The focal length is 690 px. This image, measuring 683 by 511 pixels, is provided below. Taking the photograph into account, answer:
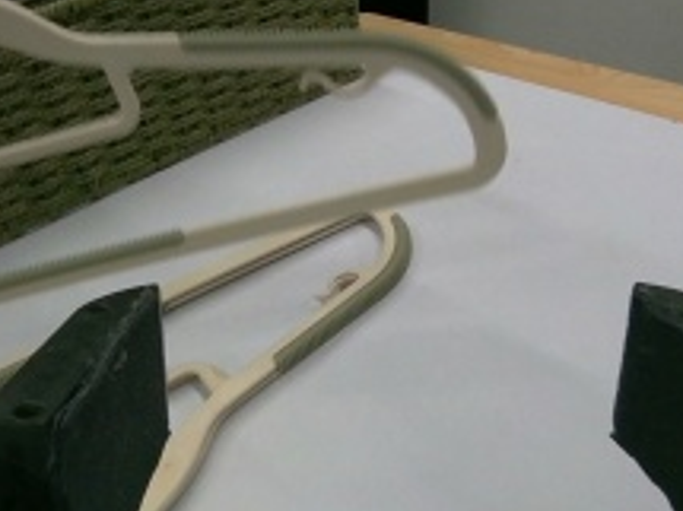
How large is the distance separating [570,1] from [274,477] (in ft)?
5.009

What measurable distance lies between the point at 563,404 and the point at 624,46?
142.8 cm

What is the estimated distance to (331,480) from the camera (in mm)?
252

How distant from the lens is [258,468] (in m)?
0.261

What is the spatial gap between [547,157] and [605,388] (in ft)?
0.618

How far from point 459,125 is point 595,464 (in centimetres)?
27.7

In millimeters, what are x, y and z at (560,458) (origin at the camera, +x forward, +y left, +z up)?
(248, -80, -74)

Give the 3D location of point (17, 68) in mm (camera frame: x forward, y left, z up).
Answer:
(383, 180, 104)

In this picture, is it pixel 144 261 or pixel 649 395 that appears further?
pixel 144 261

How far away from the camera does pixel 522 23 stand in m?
1.652

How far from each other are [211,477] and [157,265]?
152 mm

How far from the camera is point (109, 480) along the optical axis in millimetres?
77

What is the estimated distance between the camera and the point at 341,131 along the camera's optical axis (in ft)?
1.582

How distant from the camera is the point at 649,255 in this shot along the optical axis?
33.6 centimetres

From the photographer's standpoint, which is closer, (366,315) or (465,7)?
(366,315)

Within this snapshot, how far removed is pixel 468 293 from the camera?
1.079ft

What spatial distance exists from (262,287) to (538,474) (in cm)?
16.6

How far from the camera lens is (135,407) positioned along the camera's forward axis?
86mm

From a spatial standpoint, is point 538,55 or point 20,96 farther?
point 538,55

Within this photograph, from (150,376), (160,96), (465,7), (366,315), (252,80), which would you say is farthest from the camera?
(465,7)

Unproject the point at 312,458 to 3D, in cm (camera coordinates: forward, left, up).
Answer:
(26.2, 1.1, -7.8)

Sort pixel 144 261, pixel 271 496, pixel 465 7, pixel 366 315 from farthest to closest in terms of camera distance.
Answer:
1. pixel 465 7
2. pixel 144 261
3. pixel 366 315
4. pixel 271 496

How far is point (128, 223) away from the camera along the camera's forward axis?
0.417 metres
